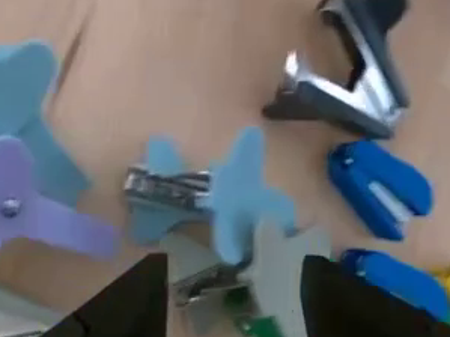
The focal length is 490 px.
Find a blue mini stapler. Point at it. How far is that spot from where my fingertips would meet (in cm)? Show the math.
Where the fingertips would meet: at (243, 278), depth: about 10.9 cm
Blue mini stapler: at (383, 187), depth: about 17.4 cm
Ahead = object depth - fingertip depth = 17.4 - 10.9 = 6.5 cm
Right of the fingertips: about 5.7 cm
Down from the fingertips: about -2.1 cm
Distance = sqrt(ahead^2 + right^2 + down^2) = sqrt(6.5^2 + 5.7^2 + (-2.1)^2) = 8.9 cm
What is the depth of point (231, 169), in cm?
12.7
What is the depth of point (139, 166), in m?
0.161
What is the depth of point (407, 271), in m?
0.174
